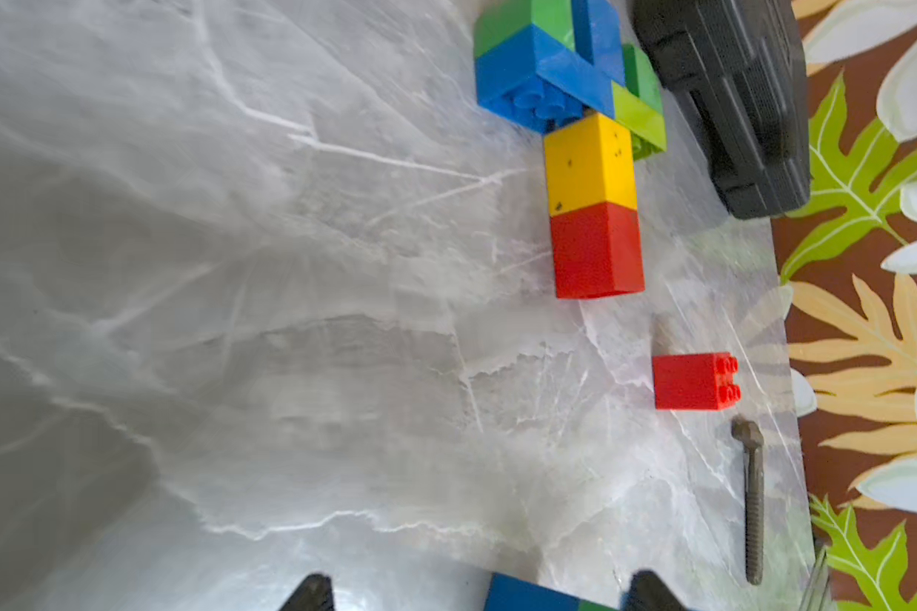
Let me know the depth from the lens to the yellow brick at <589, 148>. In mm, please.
232 mm
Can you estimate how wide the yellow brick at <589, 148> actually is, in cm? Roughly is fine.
4 cm
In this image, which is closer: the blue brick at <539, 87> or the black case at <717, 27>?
the blue brick
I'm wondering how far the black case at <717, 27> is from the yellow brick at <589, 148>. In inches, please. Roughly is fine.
7 in
